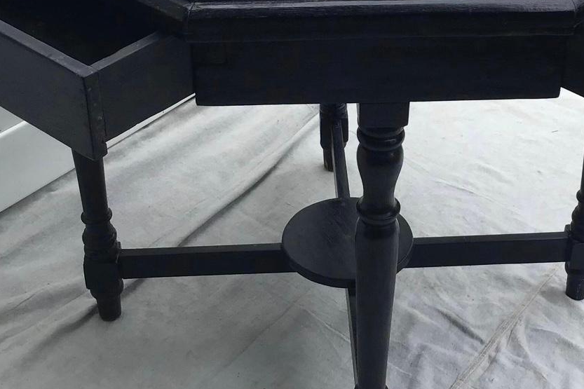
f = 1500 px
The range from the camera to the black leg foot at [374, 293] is 206.4 centimetres.
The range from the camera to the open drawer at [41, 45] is 175.6 centimetres.
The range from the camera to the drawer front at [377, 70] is 181.9 centimetres.
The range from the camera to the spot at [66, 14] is 201.6 centimetres.
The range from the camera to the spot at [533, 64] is 183.4 centimetres.
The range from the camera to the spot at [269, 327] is 256.4 centimetres.
